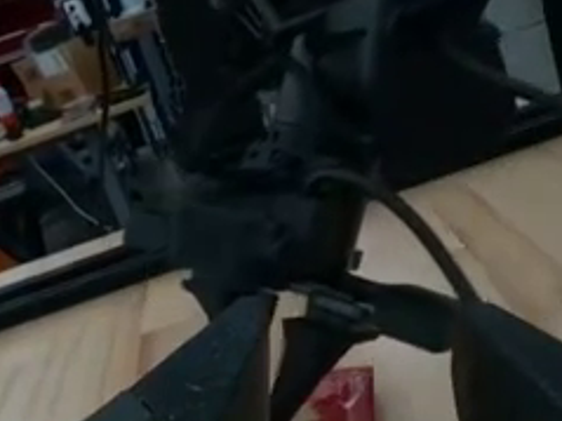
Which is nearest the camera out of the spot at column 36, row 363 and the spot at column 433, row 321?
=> Should be the spot at column 433, row 321.
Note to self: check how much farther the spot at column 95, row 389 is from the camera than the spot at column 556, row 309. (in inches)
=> Depth difference is 5.0 in.
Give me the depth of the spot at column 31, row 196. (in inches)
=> Roughly 134.5 in from the viewpoint.
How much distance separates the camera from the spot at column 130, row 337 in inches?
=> Depth: 28.4 in.
